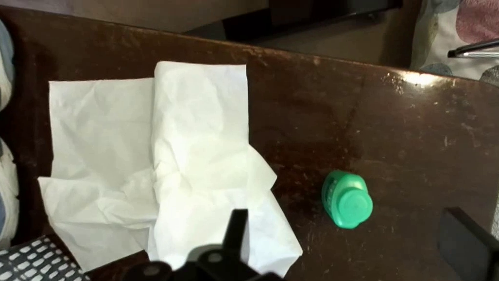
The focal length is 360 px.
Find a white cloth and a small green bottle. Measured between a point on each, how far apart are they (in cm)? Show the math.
White cloth: at (131, 202), depth ≈ 29.9 cm
Small green bottle: at (347, 201), depth ≈ 22.9 cm
Offset in the image plane ≈ 16.7 cm
Depth offset = 29.9 - 22.9 = 7.0 cm
Total distance = sqrt(offset in the image plane^2 + depth offset^2) = sqrt(16.7^2 + 7.0^2) = 18.1 cm
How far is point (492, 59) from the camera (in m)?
0.71
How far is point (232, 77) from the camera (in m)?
0.31
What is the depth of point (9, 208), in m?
0.32
